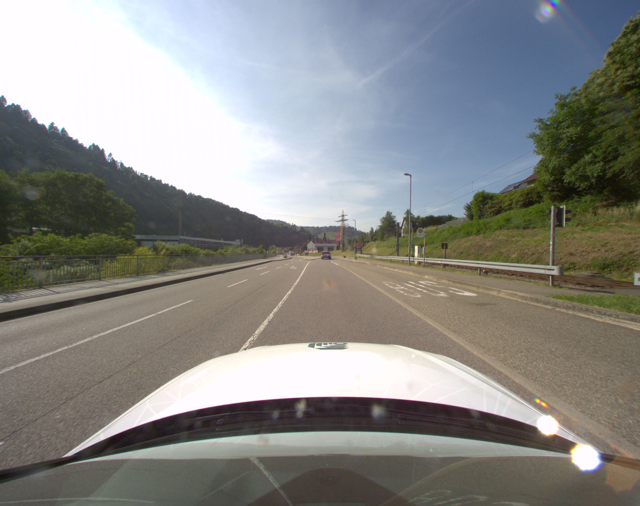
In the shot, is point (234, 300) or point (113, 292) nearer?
point (234, 300)

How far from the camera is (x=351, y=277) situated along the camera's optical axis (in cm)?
1354

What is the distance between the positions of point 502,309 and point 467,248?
28217mm

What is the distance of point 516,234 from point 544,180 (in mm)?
5422

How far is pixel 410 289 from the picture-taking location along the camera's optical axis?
8.99 meters

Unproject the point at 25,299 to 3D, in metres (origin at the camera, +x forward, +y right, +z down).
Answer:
(7.30, -9.12, 1.44)

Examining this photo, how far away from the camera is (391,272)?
628 inches

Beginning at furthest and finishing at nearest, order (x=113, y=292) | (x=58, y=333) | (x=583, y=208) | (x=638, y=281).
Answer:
(x=583, y=208), (x=113, y=292), (x=638, y=281), (x=58, y=333)

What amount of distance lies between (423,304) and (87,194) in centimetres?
10273

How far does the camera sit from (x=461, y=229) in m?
40.0

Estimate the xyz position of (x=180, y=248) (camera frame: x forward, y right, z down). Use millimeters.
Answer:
(73269, -44124, -997)

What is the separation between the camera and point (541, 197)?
2863cm

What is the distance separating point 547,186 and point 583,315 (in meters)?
29.6

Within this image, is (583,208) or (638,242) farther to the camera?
(583,208)

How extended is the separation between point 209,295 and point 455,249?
111 ft

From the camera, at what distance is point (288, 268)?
21.4 meters

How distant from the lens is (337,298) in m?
7.81

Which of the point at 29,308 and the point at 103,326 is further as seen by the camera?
the point at 29,308

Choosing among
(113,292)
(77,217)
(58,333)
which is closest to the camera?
(58,333)

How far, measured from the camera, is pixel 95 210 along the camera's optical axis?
75.7 m

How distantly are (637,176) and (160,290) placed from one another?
30815mm

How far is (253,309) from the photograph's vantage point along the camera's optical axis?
21.2ft

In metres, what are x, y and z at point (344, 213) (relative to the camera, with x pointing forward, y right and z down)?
(77.11, 6.41, -12.23)
